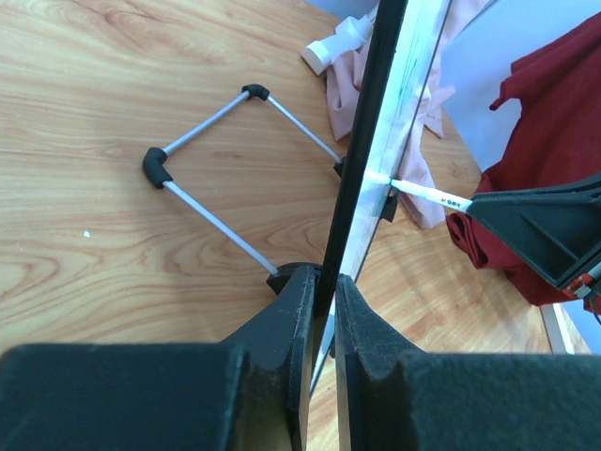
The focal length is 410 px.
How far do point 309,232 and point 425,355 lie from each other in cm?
27.5

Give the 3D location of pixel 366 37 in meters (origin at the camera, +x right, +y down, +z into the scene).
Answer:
(0.082, -0.232, 0.495)

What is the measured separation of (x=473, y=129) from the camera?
2.608ft

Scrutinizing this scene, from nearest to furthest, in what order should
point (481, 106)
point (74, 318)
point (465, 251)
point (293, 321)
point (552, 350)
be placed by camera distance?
1. point (293, 321)
2. point (74, 318)
3. point (465, 251)
4. point (552, 350)
5. point (481, 106)

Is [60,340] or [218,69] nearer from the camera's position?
[60,340]

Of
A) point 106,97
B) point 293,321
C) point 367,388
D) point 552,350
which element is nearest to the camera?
point 367,388

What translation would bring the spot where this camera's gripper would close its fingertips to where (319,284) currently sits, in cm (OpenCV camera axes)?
(-0.3, -0.2, -2.1)

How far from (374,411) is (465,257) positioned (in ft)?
1.619

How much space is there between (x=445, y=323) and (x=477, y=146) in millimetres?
531

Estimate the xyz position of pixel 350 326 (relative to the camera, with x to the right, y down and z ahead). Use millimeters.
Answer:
(11, 23, 90)

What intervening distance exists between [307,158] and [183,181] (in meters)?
0.137

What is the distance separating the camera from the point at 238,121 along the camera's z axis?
1.033 feet

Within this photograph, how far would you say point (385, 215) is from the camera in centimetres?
36.9

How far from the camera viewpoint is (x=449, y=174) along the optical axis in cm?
61.7

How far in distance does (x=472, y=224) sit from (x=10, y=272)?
497 millimetres

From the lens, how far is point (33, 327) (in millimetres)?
162

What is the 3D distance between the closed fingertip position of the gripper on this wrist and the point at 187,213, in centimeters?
12.0

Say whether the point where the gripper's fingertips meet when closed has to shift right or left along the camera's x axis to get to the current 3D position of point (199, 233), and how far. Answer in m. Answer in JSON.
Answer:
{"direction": "left", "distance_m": 0.067}

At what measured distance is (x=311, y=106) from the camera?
0.411 meters

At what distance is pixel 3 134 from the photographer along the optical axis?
0.191m

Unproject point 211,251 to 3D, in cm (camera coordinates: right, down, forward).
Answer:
(-5.1, 1.5, 23.8)

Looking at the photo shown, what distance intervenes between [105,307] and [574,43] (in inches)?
29.09

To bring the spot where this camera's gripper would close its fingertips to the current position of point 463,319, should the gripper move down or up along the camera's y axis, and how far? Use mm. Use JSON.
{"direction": "down", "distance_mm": 78}

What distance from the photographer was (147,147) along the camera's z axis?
0.244m

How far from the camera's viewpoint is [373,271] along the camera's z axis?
1.115ft

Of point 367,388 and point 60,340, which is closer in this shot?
point 367,388

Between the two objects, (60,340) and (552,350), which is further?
(552,350)
